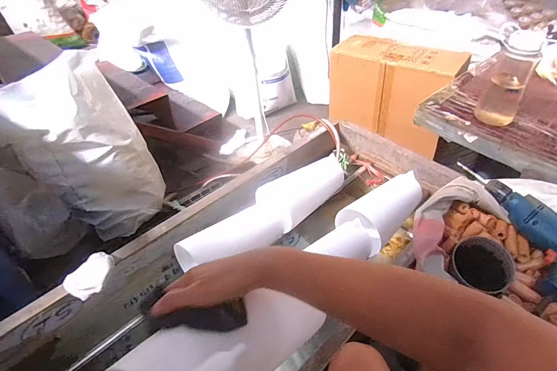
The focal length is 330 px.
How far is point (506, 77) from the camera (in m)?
0.75
